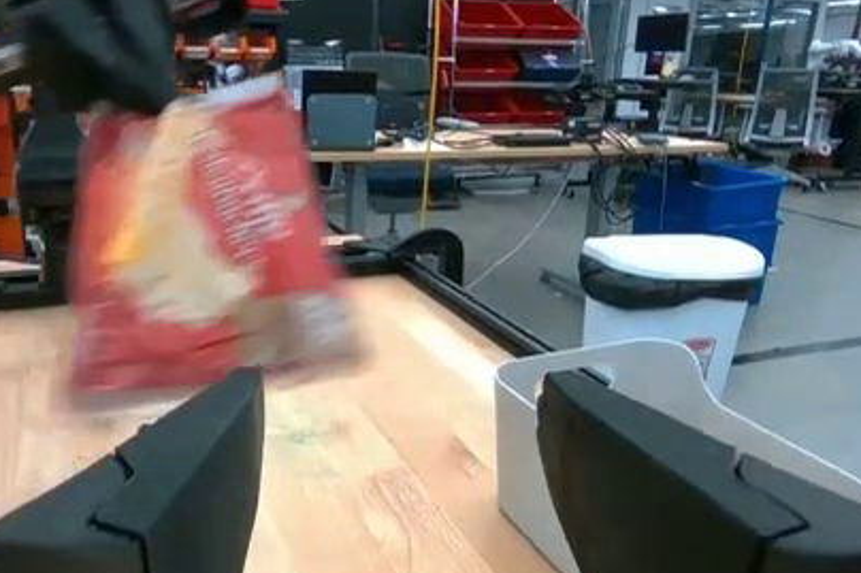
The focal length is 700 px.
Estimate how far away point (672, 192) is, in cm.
275.6
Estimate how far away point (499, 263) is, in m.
3.289
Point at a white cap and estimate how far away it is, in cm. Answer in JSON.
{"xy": [672, 258], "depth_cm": 169.4}
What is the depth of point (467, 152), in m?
2.353
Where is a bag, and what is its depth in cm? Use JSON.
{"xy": [203, 275], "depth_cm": 25.1}
